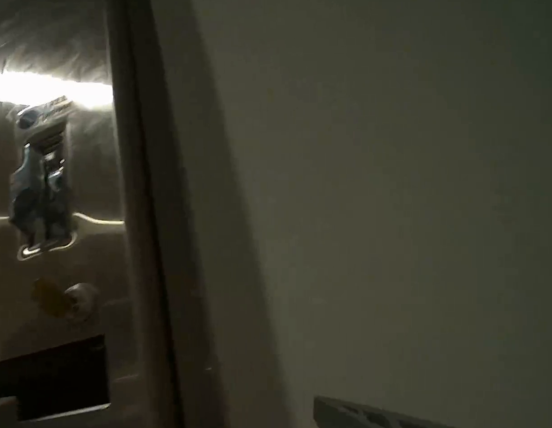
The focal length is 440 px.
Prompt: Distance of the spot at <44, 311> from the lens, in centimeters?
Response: Roughly 19.8 centimeters.

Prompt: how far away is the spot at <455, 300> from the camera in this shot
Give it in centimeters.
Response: Looks like 23.3 centimeters.

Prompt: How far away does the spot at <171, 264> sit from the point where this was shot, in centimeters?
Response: The depth is 26.3 centimeters.

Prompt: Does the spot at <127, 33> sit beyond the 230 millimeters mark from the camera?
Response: Yes.

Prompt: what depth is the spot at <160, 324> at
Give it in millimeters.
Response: 222 millimeters from the camera.

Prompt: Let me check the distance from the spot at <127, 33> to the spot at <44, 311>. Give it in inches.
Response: Estimated: 9.9 inches.

